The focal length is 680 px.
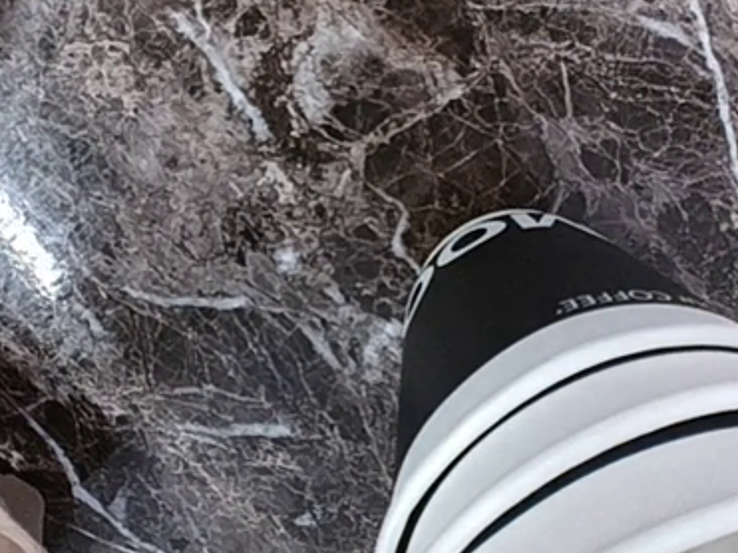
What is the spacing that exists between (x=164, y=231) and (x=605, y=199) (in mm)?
143

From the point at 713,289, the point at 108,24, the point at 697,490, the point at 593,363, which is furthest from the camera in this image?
the point at 713,289

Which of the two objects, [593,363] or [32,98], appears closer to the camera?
[593,363]

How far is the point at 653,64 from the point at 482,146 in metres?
0.062

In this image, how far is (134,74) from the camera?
19.0 cm

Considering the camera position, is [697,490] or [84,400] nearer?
[697,490]

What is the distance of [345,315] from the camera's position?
22.6 centimetres

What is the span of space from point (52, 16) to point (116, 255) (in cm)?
7.9

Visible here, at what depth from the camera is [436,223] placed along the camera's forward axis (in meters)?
0.215

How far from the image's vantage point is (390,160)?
20.6 centimetres

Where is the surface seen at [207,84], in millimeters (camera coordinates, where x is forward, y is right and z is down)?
(193, -48, -57)

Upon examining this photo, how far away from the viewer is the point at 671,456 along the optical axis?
0.227 ft

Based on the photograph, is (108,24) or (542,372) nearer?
(542,372)

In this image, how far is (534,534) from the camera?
0.071 m

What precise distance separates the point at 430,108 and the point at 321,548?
0.181 metres

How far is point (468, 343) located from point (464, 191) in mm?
102

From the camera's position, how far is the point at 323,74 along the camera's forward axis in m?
0.195

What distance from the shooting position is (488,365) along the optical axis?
0.102 meters

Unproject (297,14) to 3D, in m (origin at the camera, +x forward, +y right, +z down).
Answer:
(0.187, -0.021, -0.076)

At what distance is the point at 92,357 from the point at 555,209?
0.545 feet

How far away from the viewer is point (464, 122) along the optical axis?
0.202m

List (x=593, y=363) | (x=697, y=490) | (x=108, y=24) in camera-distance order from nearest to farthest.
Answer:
(x=697, y=490)
(x=593, y=363)
(x=108, y=24)

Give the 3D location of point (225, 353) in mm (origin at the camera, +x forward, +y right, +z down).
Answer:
(229, -49, 26)
